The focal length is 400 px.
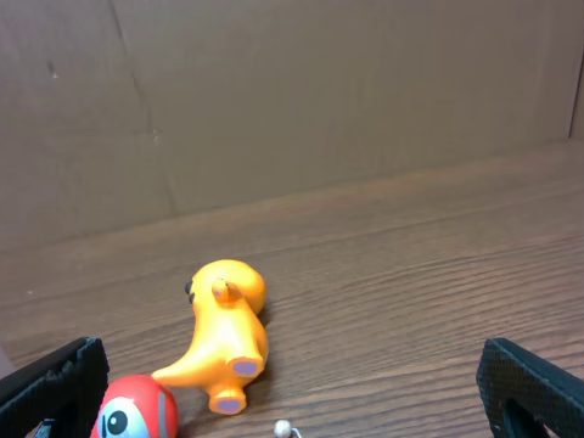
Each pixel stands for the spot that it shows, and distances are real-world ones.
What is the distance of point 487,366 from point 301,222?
45.1 cm

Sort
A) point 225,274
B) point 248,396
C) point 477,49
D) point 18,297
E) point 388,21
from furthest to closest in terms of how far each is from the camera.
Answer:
point 477,49 → point 388,21 → point 18,297 → point 225,274 → point 248,396

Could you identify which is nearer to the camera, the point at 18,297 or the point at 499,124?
the point at 18,297

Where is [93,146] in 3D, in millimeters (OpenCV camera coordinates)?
(-283, -103, 554)

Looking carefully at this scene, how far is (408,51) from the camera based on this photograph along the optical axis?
1.851 feet

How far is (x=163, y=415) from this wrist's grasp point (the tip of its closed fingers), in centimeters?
20.0

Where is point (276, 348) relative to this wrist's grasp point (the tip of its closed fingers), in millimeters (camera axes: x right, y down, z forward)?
(-12, 78, 248)

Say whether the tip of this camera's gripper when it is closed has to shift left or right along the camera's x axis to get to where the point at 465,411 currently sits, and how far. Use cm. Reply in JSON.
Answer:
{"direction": "right", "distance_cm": 11.8}

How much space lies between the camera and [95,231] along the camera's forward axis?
0.61m

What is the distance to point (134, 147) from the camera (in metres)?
0.56

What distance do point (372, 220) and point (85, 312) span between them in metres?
0.36

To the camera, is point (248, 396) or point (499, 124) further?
point (499, 124)

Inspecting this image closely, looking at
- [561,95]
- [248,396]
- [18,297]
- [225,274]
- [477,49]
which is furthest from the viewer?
[561,95]

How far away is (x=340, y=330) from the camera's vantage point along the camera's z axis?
0.35m

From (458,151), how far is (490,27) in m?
0.18

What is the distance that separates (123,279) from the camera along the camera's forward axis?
47.9cm

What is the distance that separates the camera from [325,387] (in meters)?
0.30

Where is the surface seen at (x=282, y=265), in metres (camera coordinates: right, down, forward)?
(-0.011, 0.054, 0.454)

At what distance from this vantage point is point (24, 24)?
47.8cm

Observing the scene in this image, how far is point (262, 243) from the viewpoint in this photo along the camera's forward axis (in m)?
0.51

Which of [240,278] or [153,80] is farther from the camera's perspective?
[153,80]

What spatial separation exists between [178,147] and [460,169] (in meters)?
0.43

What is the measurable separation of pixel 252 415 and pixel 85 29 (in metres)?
0.49

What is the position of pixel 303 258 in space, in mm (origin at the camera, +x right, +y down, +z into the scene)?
(13, 46, 461)

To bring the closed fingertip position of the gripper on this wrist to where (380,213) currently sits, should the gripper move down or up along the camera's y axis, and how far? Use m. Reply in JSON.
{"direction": "up", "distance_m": 0.042}

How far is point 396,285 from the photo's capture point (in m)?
0.39

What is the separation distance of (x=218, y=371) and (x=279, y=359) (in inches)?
2.85
